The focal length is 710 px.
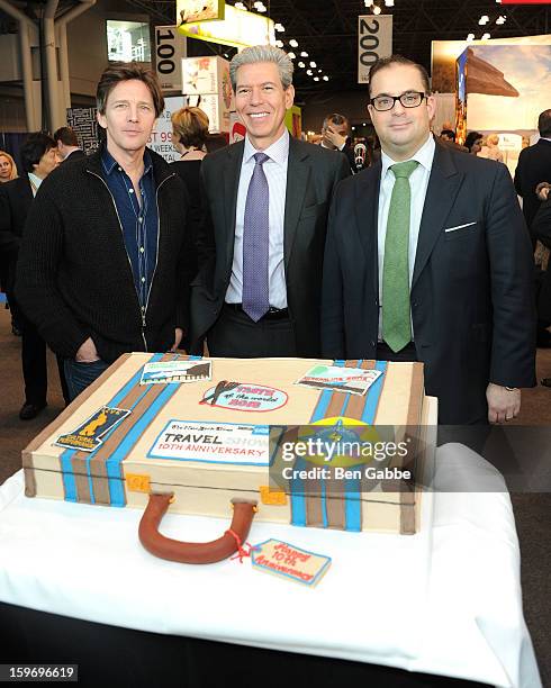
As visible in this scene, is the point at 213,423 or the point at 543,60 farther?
the point at 543,60

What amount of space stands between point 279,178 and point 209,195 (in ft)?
0.78

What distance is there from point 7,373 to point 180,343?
10.9 feet

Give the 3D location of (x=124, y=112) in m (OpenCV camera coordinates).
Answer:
(-0.40, -0.61, 1.87)

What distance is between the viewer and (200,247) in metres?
2.36

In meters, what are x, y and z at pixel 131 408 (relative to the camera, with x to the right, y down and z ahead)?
(-0.23, 0.10, 1.13)

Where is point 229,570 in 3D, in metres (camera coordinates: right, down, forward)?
(-0.06, 0.28, 0.88)

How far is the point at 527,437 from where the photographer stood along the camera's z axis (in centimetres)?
362

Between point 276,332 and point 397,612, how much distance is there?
1.45 meters

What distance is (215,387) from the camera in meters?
1.21

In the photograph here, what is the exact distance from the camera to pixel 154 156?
207 cm

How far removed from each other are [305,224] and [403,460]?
4.37ft

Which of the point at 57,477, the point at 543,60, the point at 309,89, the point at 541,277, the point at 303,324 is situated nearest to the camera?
the point at 57,477

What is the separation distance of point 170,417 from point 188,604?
327mm

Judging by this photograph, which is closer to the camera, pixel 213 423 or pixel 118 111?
pixel 213 423

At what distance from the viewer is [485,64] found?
7277 millimetres

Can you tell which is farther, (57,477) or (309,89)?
(309,89)

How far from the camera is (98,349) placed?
78.9 inches

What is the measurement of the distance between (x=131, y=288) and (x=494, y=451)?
1977 mm

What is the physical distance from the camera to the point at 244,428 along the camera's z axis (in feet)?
3.40

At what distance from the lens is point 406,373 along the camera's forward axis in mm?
1248

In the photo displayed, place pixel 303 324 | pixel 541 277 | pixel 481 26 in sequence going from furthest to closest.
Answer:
pixel 481 26 > pixel 541 277 > pixel 303 324

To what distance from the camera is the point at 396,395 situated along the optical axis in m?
1.15
